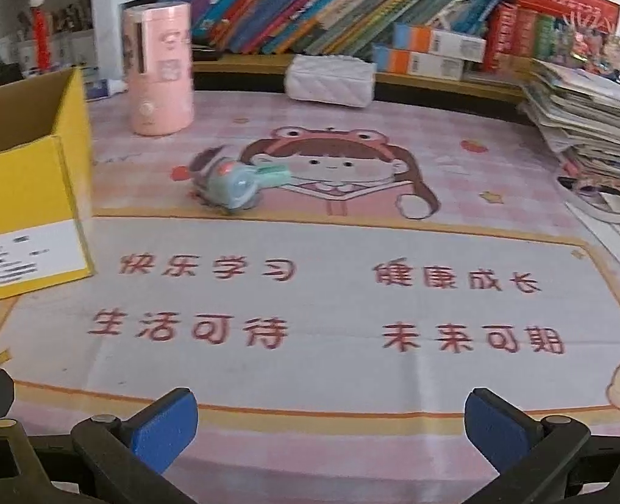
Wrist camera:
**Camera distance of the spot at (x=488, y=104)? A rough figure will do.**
678 millimeters, roughly.

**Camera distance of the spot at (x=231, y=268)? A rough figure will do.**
335 millimeters, roughly.

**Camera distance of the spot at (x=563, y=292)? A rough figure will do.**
331 millimeters, roughly.

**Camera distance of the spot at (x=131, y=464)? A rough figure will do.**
70 millimeters, roughly.

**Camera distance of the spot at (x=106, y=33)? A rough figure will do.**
632 millimeters, roughly.

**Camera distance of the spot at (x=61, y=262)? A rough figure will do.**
301 millimeters, roughly.

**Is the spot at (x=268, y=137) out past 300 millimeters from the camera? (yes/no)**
yes

